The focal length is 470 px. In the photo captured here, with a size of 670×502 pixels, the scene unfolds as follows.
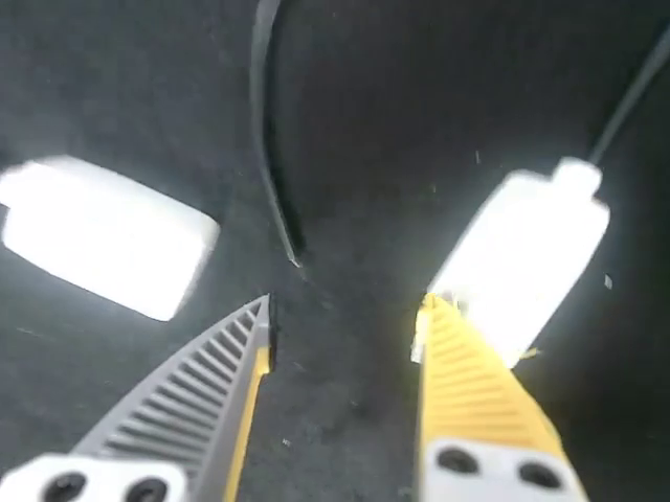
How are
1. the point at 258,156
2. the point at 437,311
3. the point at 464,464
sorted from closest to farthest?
the point at 464,464 → the point at 437,311 → the point at 258,156

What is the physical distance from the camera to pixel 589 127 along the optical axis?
0.138m

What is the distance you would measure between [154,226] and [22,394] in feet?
0.320

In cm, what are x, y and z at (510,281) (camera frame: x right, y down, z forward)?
(4.9, 1.0, 12.5)

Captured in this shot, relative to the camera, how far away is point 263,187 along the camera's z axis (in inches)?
5.85

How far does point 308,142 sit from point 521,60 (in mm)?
65

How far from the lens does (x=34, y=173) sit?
13.1cm

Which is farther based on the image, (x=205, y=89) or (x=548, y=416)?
(x=548, y=416)

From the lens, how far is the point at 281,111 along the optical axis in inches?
5.58

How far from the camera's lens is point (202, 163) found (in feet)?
0.483

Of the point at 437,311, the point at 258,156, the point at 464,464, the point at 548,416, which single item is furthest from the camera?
the point at 548,416

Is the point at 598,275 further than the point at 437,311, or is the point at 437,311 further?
the point at 598,275

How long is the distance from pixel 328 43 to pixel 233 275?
7.7cm

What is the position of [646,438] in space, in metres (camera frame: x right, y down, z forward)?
(0.113, 0.068, 0.166)

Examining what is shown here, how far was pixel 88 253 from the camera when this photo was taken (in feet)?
0.446

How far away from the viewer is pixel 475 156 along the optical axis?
142 millimetres

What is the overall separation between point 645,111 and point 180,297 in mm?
144

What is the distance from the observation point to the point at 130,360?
0.555 ft

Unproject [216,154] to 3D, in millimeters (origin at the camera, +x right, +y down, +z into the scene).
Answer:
(-33, -28, 146)

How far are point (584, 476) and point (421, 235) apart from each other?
0.360ft

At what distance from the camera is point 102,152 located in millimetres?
148

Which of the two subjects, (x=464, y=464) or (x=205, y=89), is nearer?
(x=464, y=464)

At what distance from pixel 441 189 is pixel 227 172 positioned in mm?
66
